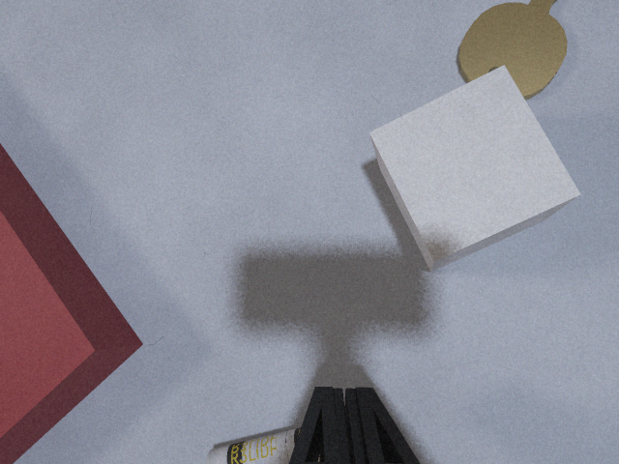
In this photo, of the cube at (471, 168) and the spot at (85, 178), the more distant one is the spot at (85, 178).
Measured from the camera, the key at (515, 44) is 14cm away.
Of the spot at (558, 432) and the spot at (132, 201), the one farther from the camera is the spot at (132, 201).
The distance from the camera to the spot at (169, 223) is 16cm.
